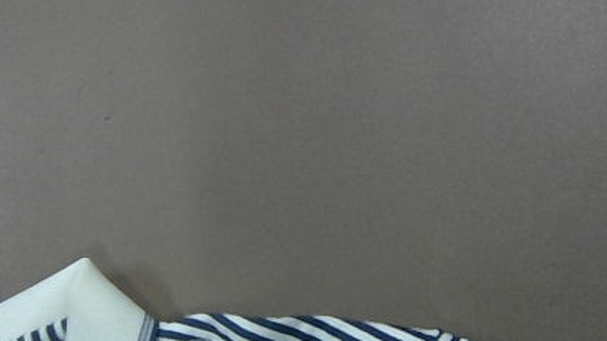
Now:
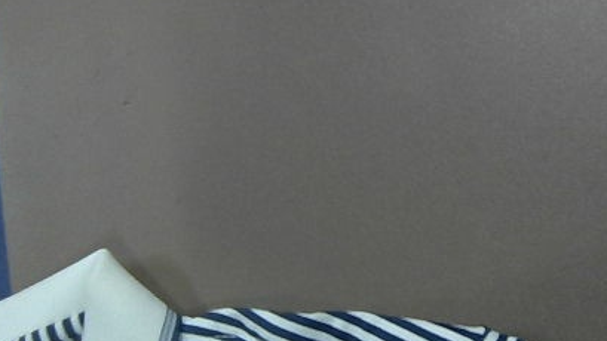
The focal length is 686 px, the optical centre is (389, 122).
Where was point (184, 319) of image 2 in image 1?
[161, 324]
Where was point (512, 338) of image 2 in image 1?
[464, 340]
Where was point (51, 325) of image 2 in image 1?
[35, 331]
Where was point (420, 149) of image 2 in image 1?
[382, 161]
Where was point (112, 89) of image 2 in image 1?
[94, 106]
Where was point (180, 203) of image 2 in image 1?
[158, 215]
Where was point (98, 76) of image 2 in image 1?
[82, 93]
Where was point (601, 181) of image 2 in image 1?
[549, 191]
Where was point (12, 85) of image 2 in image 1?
[0, 102]
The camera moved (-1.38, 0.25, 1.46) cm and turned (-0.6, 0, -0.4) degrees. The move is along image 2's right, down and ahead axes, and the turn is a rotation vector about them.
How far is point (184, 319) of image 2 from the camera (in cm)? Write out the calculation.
Match in image 1: (161, 324)
Lens distortion: small
Without the rotation = (161, 324) rotated by (0.6, 0, 0.4) degrees = (160, 315)
Shift in x = 160 − 184 = -24 px
Pixels from centre = 160 − 389 = -229 px
Depth = (focal length × move right − pixels from centre × move ahead) / shift = (686 × (-1.38) − (-229) × 1.46) / (-24) = (-946.68 − (-334.34)) / (-24) = -612.34 / (-24) = 25.5 cm
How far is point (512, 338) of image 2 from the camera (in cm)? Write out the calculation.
Match in image 1: (464, 340)
Lens distortion: small
Without the rotation = (464, 340) rotated by (0.6, 0, 0.4) degrees = (462, 333)
Shift in x = 462 − 512 = -50 px
Pixels from centre = 462 − 389 = 73 px
Depth = (focal length × move right − pixels from centre × move ahead) / shift = (686 × (-1.38) − 73 × 1.46) / (-50) = (-946.68 − 106.58) / (-50) = -1053.26 / (-50) = 21.1 cm
